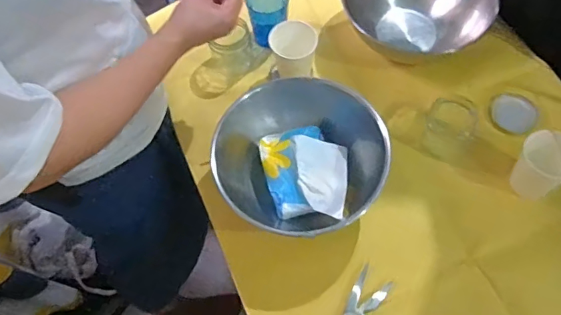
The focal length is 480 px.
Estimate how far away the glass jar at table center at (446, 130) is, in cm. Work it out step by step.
Opposite edges: (458, 101), (439, 159)
True size ≈ 9.0 cm
Size in pixels = √((458 - 439)² + (159 - 101)²) = 61 px
Depth = focal length · true size / size in pixels = 480 · 9.0 / 61 = 70.8 cm
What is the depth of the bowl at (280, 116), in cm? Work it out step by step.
Opposite edges: (209, 156), (391, 156)
True size ≈ 26.1 cm
Size in pixels = 391 - 209 = 182 px
Depth = focal length · true size / size in pixels = 480 · 26.1 / 182 = 68.8 cm
